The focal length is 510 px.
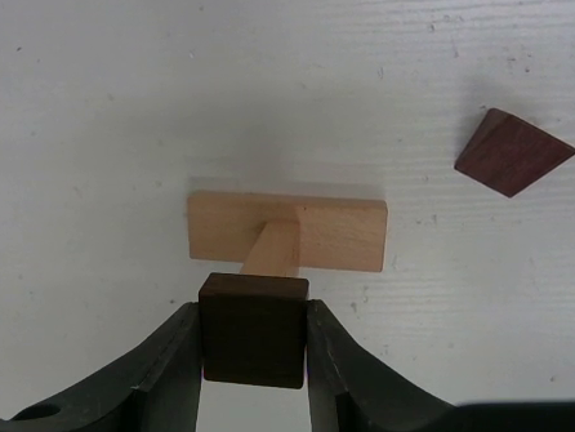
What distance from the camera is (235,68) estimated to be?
224mm

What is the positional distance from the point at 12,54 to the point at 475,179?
0.217 m

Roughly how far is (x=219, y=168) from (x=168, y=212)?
0.115ft

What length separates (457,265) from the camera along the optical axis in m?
0.237

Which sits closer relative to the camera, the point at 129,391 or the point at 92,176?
the point at 129,391

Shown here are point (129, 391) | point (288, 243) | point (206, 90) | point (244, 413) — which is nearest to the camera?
point (129, 391)

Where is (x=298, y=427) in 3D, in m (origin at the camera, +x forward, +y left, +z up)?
(0.276, -0.006, -0.117)

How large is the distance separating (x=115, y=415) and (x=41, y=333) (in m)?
0.244

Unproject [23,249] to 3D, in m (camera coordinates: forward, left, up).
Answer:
(0.265, 0.140, -0.018)

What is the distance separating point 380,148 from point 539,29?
0.076m

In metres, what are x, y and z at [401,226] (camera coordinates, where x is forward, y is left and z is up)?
(0.235, -0.052, -0.005)

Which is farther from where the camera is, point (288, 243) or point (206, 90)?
point (206, 90)

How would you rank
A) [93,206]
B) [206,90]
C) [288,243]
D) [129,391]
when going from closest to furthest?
[129,391] → [288,243] → [206,90] → [93,206]

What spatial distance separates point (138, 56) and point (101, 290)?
121 millimetres

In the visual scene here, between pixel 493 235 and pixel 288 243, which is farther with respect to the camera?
pixel 493 235

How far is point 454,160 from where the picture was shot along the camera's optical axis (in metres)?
0.223

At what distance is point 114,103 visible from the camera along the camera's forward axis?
0.235m

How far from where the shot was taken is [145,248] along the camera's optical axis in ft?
0.837

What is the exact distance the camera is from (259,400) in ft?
0.897

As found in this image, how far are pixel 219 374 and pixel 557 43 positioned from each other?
0.180m

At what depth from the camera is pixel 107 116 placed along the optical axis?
238mm

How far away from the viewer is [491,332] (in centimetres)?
24.4

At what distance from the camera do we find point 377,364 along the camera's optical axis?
0.307ft
